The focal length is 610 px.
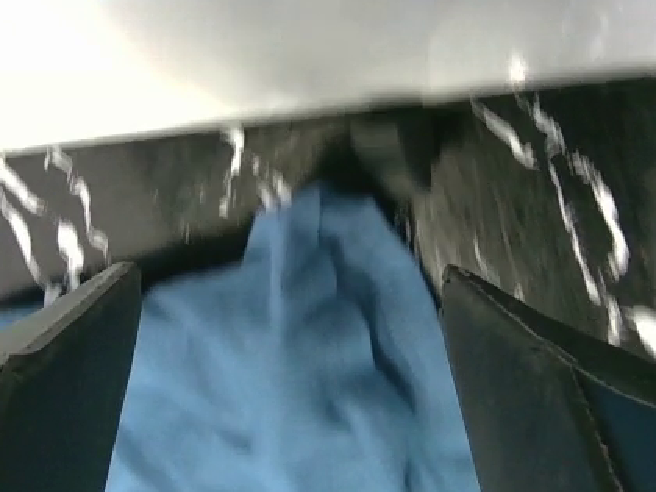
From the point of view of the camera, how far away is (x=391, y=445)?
0.747ft

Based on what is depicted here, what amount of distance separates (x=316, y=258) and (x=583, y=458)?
130mm

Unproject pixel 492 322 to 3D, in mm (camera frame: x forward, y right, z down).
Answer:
(114, 30, 14)

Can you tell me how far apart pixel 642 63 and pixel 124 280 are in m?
0.124

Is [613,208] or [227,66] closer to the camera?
[227,66]

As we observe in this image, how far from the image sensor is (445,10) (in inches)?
4.88

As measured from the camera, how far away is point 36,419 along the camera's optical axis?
3.57 inches

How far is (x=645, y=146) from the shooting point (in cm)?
16.7

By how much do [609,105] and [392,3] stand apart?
7.5 cm

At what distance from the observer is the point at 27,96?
0.167 meters

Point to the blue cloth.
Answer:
(303,430)

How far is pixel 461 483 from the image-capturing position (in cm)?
23.8

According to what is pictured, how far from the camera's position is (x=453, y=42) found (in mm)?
132

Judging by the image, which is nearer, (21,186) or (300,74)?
(300,74)

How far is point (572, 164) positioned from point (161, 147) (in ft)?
0.460

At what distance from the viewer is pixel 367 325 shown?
0.697 feet

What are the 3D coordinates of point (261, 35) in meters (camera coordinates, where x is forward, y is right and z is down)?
(0.138, -0.015, -0.049)

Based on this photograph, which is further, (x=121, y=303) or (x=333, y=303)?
(x=333, y=303)
